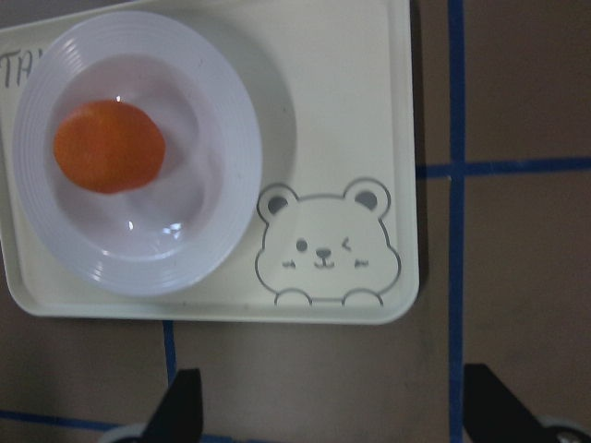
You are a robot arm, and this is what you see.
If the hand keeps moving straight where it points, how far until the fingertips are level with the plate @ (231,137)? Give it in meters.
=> Estimated 0.181 meters.
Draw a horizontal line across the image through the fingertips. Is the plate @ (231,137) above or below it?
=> The plate @ (231,137) appears above the fingertips in the image.
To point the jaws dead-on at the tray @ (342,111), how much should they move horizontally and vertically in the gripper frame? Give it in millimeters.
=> Shift 21 millimeters right and 121 millimeters up.
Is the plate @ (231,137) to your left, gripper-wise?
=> yes
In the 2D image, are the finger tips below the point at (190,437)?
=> No.
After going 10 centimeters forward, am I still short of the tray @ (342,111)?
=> yes
